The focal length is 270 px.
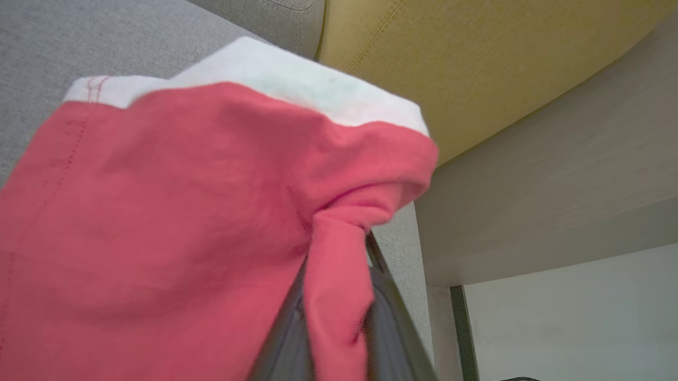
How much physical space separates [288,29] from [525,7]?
28.5cm

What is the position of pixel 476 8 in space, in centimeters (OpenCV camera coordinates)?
(14.4, -19.1, 29.0)

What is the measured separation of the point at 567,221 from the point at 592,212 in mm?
30

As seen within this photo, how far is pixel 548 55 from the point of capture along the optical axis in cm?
33.1

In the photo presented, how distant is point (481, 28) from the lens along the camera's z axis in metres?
0.305

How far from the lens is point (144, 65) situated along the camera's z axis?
0.181 meters

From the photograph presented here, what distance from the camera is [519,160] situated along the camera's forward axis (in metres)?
0.439

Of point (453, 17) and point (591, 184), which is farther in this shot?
point (591, 184)

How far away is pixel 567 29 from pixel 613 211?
0.229 metres

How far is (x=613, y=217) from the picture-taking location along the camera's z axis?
329mm

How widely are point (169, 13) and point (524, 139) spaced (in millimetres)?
490

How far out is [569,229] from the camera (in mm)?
364

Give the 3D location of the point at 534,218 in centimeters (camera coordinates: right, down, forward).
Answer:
(29.7, 4.3, 40.1)

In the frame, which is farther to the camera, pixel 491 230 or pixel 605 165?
pixel 491 230

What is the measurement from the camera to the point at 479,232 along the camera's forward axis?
0.465m

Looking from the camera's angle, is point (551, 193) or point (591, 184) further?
point (551, 193)

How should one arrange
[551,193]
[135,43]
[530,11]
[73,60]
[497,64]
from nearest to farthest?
[73,60], [135,43], [530,11], [497,64], [551,193]

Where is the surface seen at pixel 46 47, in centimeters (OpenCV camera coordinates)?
(-16.5, -8.1, 14.8)

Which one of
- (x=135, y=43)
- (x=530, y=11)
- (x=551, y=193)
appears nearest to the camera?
(x=135, y=43)

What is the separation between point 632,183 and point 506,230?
0.162m

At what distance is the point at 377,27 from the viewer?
338mm

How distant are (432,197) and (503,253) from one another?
0.564 feet

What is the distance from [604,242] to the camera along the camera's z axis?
1.306ft
